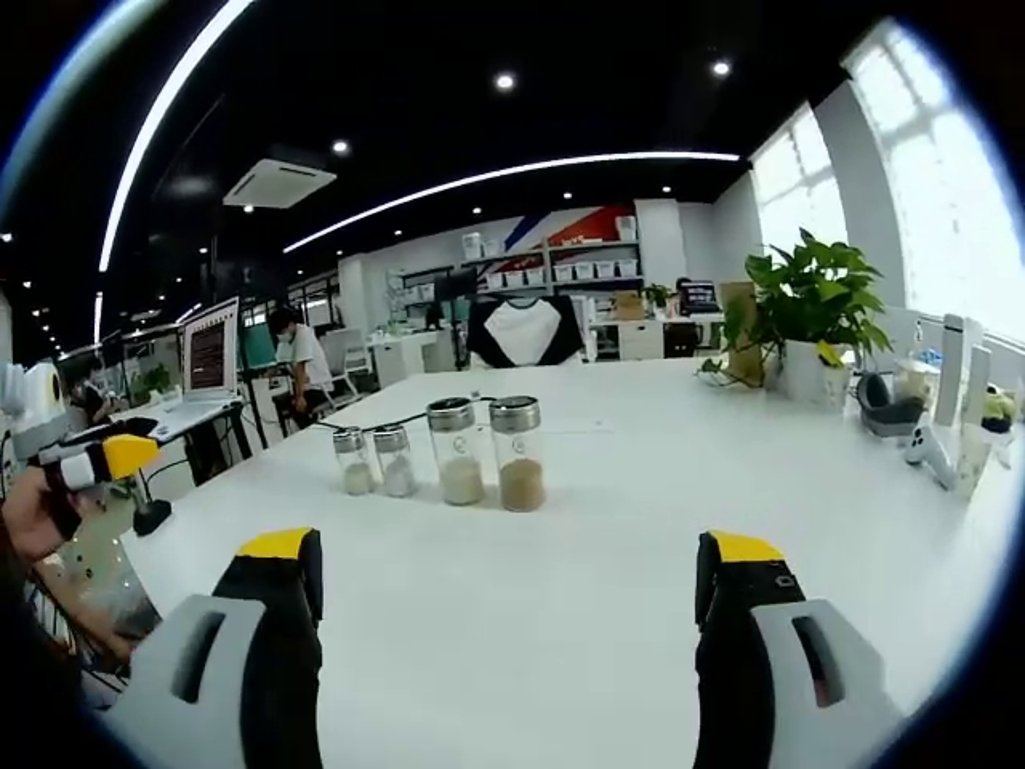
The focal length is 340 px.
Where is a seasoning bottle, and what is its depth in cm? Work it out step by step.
Position in the image: (514, 415)
Opposite edges: (496, 456), (541, 451)
Size in pixels = √((541 - 496)² + (456 - 451)²) = 45 px
True size ≈ 4.8 cm
Depth = focal length · true size / size in pixels = 340 · 4.8 / 45 = 36.3 cm
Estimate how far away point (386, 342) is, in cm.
343.8
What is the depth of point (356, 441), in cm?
41.2
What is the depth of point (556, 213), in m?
4.99
